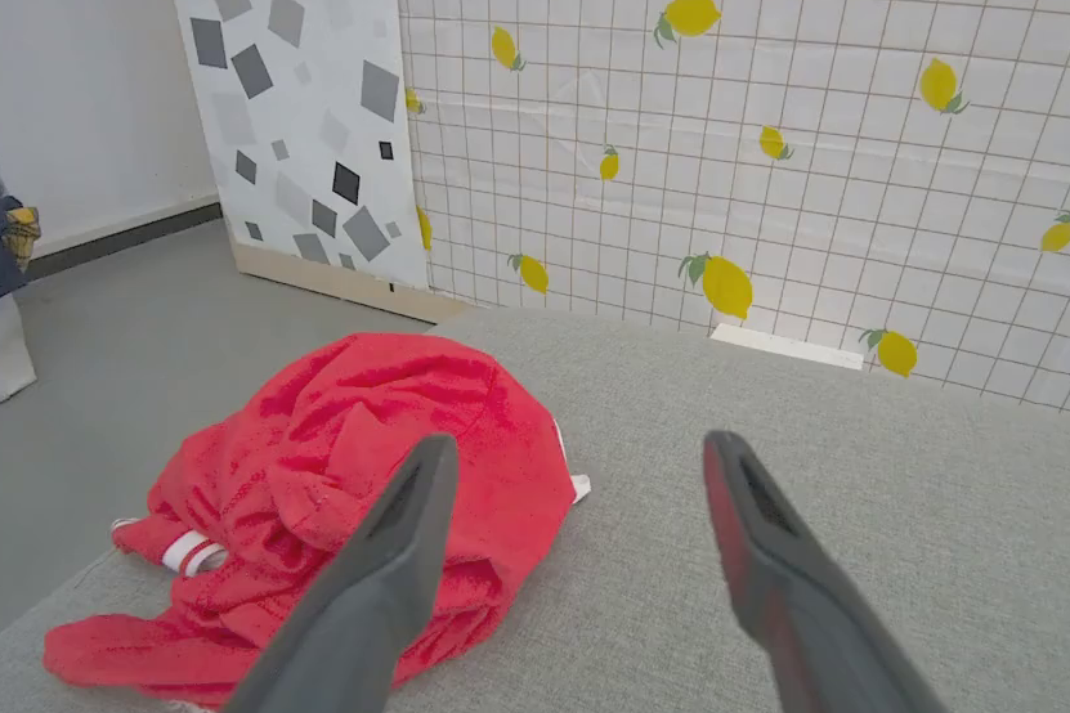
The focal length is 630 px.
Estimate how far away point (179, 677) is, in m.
0.229
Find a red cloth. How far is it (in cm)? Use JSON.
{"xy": [269, 484], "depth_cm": 22.9}
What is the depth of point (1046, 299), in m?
0.787
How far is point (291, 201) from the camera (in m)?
1.289
